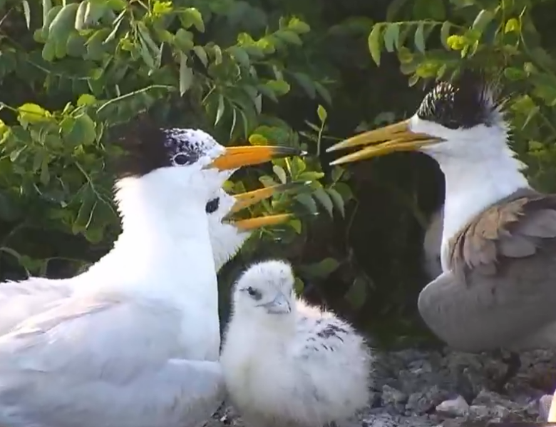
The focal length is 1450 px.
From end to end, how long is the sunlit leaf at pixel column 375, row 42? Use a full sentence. The maximum extent of the sunlit leaf at pixel column 375, row 42 is roughly 0.024 m.
